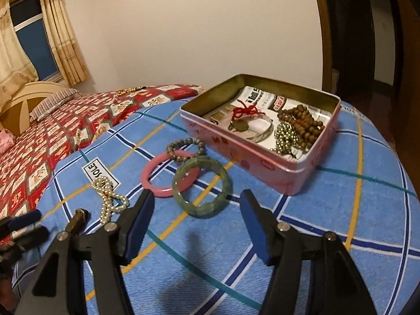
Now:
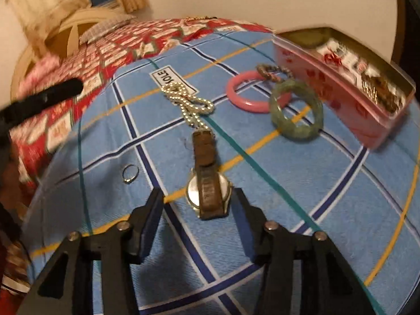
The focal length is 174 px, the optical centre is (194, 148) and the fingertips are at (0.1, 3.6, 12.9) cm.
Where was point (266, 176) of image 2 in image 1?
[177, 256]
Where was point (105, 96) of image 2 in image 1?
[50, 192]
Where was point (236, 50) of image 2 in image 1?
[153, 129]
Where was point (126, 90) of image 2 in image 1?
[65, 185]
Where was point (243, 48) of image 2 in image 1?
[159, 125]
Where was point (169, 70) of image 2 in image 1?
[97, 163]
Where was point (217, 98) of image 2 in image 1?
[134, 188]
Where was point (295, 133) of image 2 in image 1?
[199, 212]
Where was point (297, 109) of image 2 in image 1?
[206, 182]
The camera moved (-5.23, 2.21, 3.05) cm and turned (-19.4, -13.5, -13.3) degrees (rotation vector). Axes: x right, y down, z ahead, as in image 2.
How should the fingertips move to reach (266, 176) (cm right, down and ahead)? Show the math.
Same point in image 1: (177, 256)
Lens distortion: too large to triangulate
Depth ≈ 12.5 cm
Right of the camera ≈ 5.5 cm
Down from the camera ≈ 2.1 cm
Offset = (right, down, depth) − fingertips = (5.5, 2.1, 12.5) − (0.1, 3.6, 12.9) = (5.4, -1.5, -0.4) cm
Would the fingertips close on that exact spot? no
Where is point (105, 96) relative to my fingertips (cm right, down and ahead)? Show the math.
Same point in image 1: (50, 192)
Lens distortion: too large to triangulate
Depth ≈ 24.8 cm
Right of the camera ≈ -14.4 cm
Down from the camera ≈ -8.4 cm
Offset = (right, down, depth) − fingertips = (-14.4, -8.4, 24.8) − (0.1, 3.6, 12.9) = (-14.5, -12.0, 11.9) cm
Would the fingertips close on that exact spot? no
